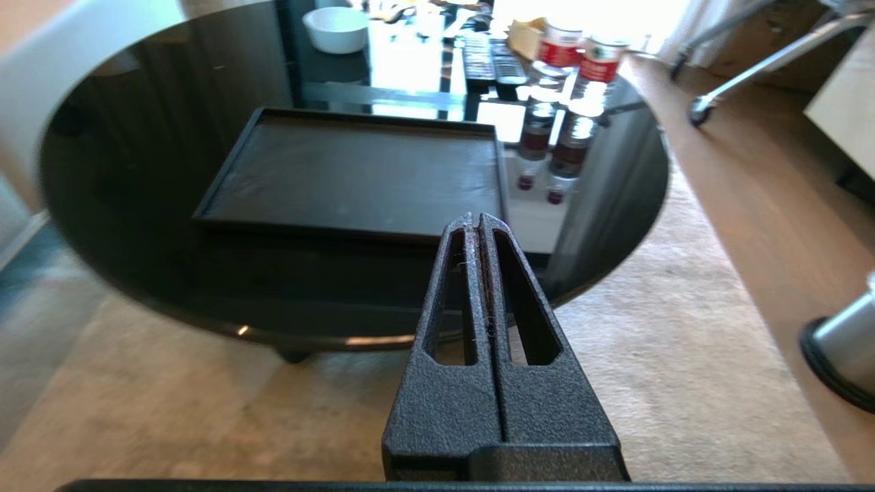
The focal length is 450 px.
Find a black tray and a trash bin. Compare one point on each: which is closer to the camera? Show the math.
Black tray: pixel (329, 173), depth ≈ 59.0 cm
Trash bin: pixel (837, 340), depth ≈ 93.8 cm
Compare the depths: 59.0 < 93.8
Closer: black tray
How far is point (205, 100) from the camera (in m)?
0.69
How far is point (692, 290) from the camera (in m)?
1.09
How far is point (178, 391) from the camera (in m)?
0.83
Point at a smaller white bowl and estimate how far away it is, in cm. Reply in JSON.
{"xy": [335, 24], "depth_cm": 89.8}
